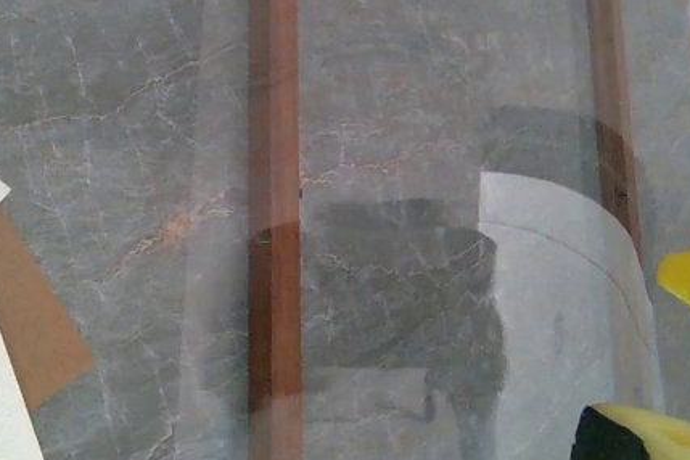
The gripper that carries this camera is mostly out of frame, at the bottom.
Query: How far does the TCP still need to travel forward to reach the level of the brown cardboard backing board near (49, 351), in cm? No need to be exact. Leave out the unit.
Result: 9
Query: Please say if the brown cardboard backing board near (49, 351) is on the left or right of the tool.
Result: left
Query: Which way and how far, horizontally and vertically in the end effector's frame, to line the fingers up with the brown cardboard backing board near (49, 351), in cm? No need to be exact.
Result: left: 7; down: 6
